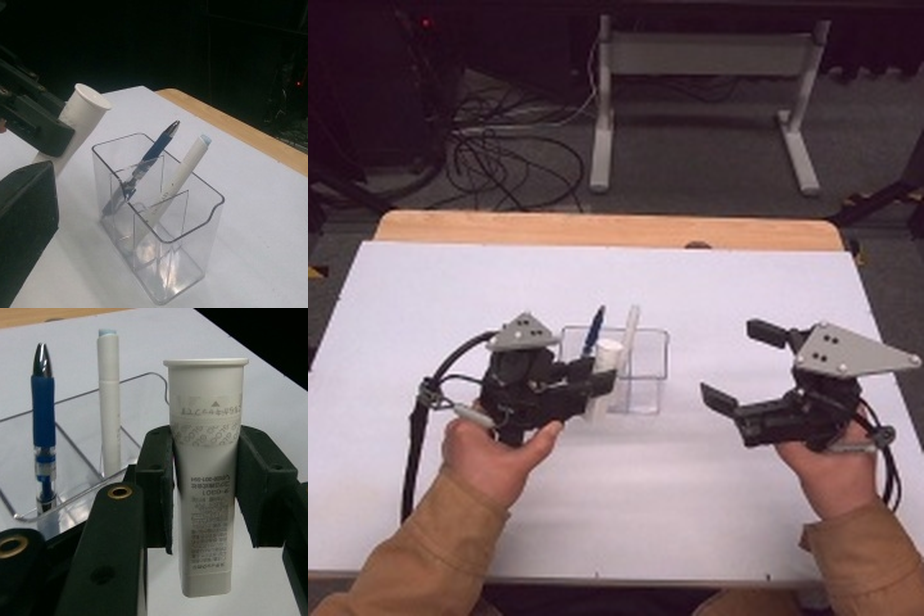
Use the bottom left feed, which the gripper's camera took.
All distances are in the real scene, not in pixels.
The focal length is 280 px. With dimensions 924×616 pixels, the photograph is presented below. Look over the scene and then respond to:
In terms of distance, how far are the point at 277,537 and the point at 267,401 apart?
349 millimetres

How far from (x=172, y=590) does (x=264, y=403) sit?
28.8 cm

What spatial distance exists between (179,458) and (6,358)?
12.38 inches

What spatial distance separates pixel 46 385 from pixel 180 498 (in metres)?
0.096

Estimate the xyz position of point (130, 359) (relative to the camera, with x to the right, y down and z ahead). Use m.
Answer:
(-0.031, -0.138, 0.381)

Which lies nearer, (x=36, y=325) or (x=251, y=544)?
(x=251, y=544)

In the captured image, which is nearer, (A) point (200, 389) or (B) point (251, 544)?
(A) point (200, 389)

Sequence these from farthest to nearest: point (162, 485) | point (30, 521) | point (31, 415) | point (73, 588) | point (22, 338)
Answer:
point (22, 338), point (31, 415), point (30, 521), point (162, 485), point (73, 588)

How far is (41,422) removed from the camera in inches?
6.16

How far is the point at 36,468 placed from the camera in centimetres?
16.7

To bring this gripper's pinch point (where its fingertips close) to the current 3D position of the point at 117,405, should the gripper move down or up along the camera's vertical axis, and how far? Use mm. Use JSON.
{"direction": "up", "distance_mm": 44}

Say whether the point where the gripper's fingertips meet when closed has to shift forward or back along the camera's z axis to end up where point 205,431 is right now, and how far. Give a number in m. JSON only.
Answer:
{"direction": "back", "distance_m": 0.020}

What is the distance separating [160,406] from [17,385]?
0.180 m

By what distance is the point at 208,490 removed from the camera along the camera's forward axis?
0.098 meters

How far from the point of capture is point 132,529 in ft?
0.204

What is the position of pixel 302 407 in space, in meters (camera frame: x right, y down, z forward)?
(0.224, -0.083, 0.397)

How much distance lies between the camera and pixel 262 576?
0.233 m

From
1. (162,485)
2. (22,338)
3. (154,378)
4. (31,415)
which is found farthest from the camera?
(22,338)

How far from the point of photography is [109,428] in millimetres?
189

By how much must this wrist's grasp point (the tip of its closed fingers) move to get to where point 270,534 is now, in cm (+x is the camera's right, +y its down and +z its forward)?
(1.3, 1.6, -2.9)

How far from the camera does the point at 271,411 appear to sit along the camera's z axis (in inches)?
14.82

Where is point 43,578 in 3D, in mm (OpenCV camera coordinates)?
(-24, 26, 64)

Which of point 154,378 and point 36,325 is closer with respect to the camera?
point 154,378

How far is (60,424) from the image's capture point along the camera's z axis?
7.17 inches

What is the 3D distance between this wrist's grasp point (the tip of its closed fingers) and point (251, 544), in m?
0.170

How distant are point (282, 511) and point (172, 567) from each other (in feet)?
0.539

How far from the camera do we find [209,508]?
100 millimetres
